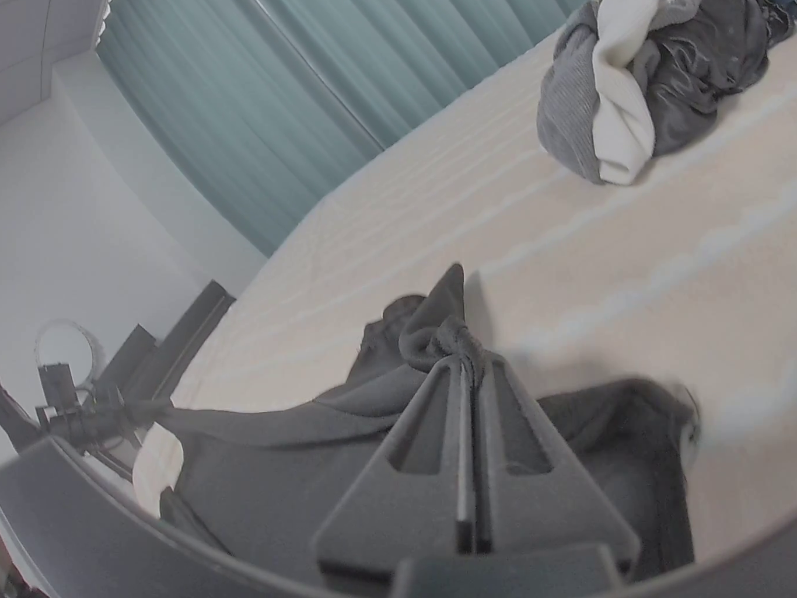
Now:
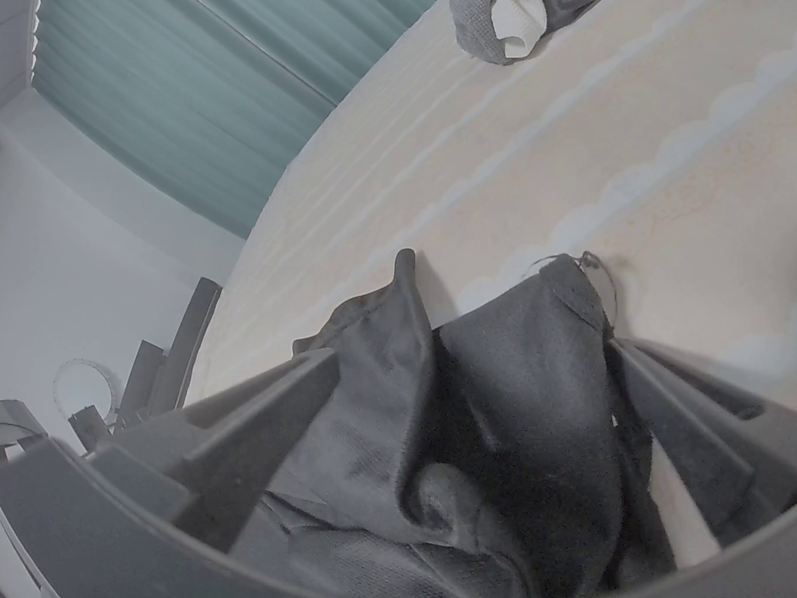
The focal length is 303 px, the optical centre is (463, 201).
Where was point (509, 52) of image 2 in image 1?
[605, 173]
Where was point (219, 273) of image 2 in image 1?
[234, 280]
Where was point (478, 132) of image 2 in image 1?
[564, 268]
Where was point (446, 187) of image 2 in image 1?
[520, 327]
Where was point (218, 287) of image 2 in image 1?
[226, 294]
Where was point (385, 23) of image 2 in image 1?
[446, 80]
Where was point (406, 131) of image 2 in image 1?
[468, 224]
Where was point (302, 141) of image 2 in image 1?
[343, 176]
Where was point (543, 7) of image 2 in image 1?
[653, 132]
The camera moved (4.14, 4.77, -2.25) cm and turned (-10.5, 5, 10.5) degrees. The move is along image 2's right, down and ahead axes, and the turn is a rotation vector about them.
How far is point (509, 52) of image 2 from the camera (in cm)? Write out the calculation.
Match in image 1: (605, 173)
Lens distortion: too large to triangulate
Depth: about 24.1 cm
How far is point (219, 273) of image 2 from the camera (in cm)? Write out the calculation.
Match in image 1: (234, 280)
Lens distortion: too large to triangulate
Depth: about 199.7 cm
